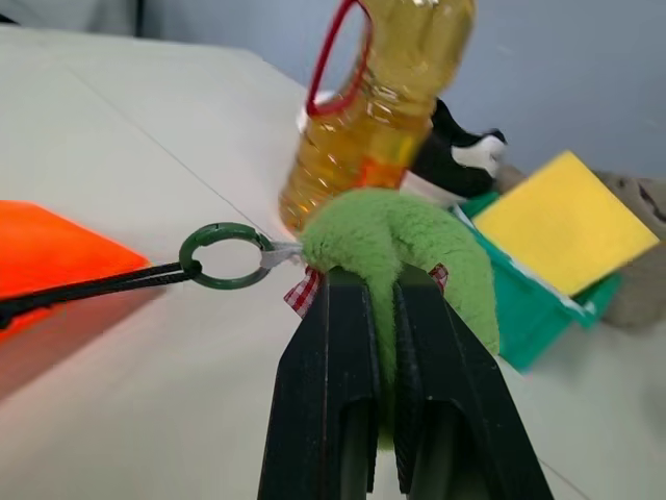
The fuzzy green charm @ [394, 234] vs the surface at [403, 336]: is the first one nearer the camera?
no

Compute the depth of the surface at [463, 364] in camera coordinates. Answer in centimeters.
Approximately 6.4 cm.

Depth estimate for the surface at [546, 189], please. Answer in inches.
About 13.8 in.

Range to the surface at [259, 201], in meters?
About 0.407 m.

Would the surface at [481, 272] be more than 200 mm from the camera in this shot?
no

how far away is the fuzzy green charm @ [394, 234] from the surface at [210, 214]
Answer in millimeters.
The distance is about 287 mm.

